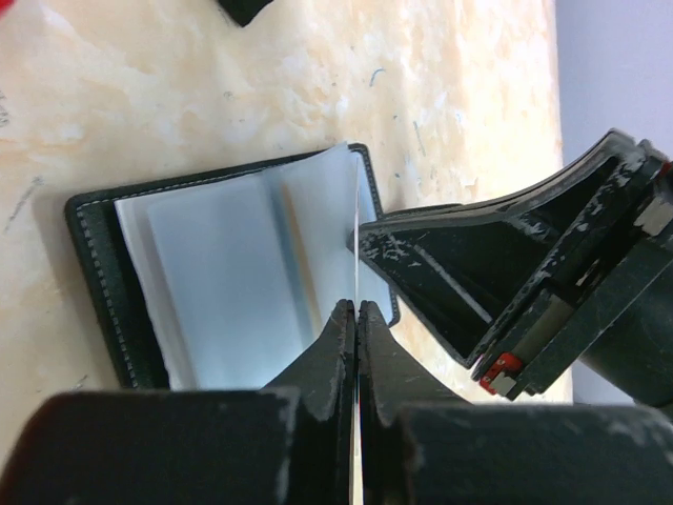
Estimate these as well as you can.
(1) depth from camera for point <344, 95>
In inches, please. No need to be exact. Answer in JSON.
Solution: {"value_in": 9}
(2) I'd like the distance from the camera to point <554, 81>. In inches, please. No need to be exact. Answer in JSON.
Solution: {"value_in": 22}
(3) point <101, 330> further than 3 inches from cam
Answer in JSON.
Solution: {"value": true}
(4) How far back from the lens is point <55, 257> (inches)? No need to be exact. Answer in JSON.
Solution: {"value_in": 5}
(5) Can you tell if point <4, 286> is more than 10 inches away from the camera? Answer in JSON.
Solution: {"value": false}
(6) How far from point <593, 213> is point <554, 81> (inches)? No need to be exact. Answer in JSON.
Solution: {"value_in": 20}
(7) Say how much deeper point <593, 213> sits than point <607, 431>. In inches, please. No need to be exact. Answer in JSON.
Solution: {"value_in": 4}
